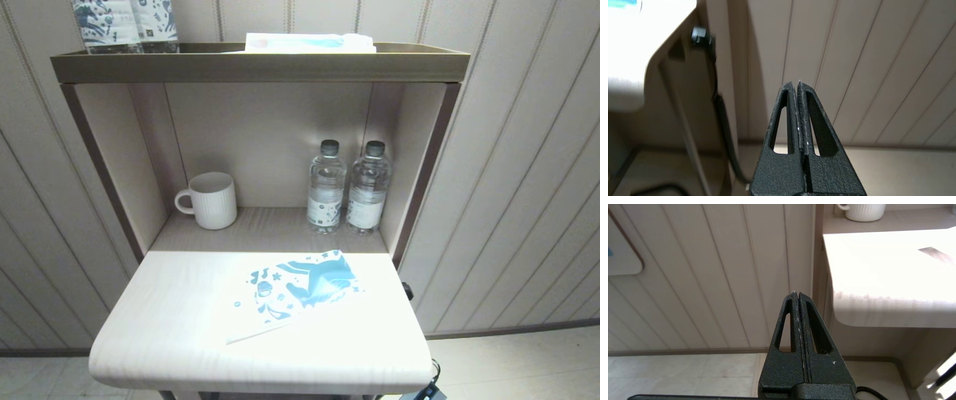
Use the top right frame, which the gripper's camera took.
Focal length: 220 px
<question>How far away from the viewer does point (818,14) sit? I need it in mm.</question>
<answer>~612 millimeters</answer>
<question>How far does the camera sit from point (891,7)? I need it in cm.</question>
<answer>~60.3 centimeters</answer>
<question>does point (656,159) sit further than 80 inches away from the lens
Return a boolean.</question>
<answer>false</answer>
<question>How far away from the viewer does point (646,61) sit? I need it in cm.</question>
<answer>~24.4 centimeters</answer>
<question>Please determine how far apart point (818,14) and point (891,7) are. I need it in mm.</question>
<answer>~203 millimeters</answer>
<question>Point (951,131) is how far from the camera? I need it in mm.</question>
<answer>~1047 millimeters</answer>
